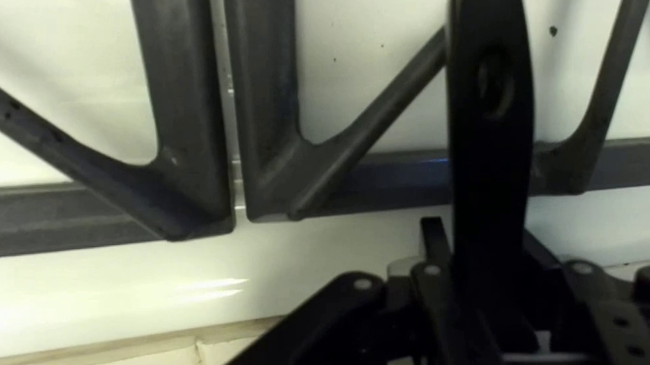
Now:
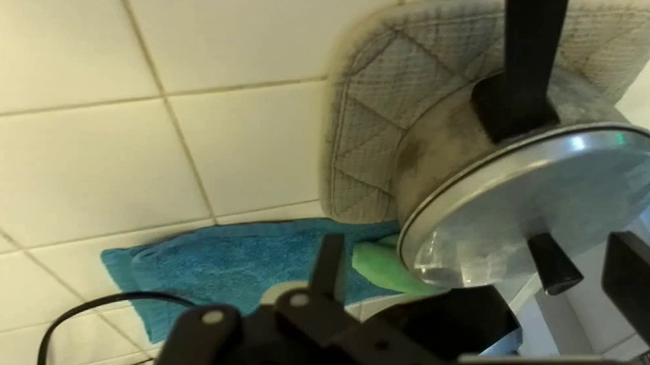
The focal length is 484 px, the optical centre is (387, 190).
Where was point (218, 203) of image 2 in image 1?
out of view
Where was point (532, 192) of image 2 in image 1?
out of view
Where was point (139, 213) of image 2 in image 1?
out of view
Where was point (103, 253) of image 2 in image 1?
out of view
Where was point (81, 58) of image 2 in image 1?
out of view
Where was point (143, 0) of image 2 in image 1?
out of view
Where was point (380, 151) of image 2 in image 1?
out of view
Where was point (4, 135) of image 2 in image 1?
out of view
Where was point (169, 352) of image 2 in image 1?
on the gripper
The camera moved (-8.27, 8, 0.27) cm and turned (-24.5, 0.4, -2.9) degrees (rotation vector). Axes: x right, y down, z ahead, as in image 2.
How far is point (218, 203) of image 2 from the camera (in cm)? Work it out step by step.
Same point in image 1: out of view, so can't triangulate
Estimated depth ≈ 30.5 cm
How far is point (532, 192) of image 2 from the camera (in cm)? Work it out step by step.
Same point in image 1: out of view, so can't triangulate
Estimated depth ≈ 23.7 cm
